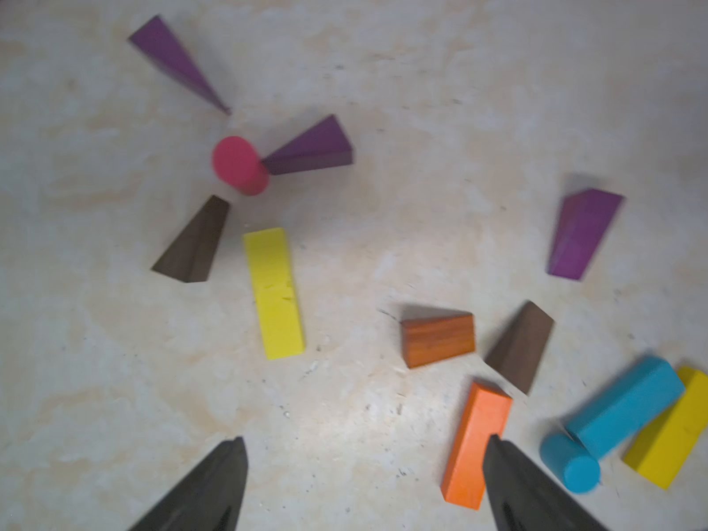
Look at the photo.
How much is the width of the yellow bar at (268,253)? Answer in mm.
28 mm
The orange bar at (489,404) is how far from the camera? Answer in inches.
9 in
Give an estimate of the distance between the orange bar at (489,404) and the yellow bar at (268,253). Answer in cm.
19 cm
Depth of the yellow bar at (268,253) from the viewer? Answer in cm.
21 cm
